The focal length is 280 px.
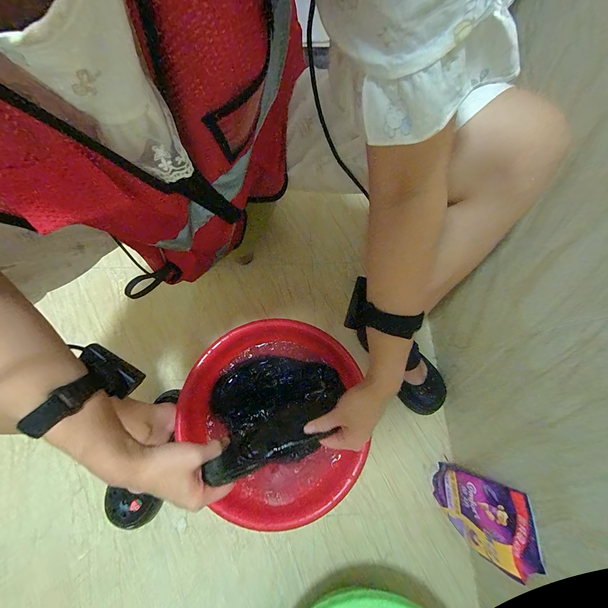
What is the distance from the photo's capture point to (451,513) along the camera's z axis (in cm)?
55.2

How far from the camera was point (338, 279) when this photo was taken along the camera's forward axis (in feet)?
2.467

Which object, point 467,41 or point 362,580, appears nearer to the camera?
point 467,41

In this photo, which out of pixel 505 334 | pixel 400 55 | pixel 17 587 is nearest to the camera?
pixel 400 55

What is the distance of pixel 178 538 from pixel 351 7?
2.703 feet

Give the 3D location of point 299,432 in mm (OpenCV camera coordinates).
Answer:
(-10, 266, 573)

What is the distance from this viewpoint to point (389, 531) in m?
0.576

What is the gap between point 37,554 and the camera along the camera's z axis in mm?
545

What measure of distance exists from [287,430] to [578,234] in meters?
0.570

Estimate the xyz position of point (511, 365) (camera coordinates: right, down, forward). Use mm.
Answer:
(359, 106, 479)

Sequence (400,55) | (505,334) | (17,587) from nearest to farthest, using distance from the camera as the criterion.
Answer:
(400,55), (505,334), (17,587)

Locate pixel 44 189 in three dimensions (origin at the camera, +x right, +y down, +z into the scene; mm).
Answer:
(-183, -81, 196)

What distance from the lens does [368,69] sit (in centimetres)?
17.8

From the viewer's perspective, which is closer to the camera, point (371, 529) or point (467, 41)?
point (467, 41)

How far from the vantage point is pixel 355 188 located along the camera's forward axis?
380mm

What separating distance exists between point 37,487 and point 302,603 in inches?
23.89

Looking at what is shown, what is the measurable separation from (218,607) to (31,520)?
1.389 ft

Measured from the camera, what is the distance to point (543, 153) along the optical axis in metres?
0.363

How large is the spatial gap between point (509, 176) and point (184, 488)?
0.611 metres

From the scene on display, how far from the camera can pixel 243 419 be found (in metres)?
0.574

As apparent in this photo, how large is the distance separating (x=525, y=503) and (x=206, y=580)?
1.974 feet

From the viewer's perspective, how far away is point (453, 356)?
2.021 feet

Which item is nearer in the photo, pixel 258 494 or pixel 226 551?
pixel 258 494
